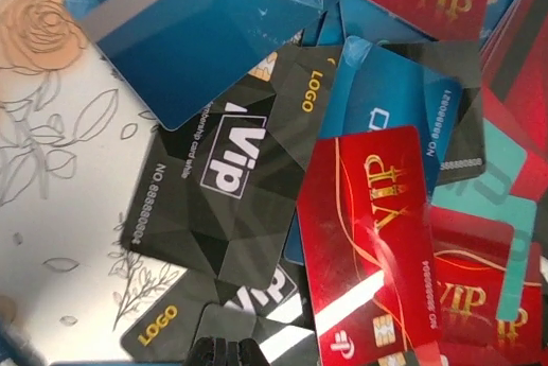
**Question:** If the teal VIP card at (478,197) slid into the red card at (363,197), which way would the red card at (363,197) get knocked from the camera's view, left or right?
**Answer:** Left.

**Question:** If this photo were cut into a left photo and a right photo, which one, right or left, would the teal VIP card at (478,197) mostly be missing from?
**Answer:** Left.

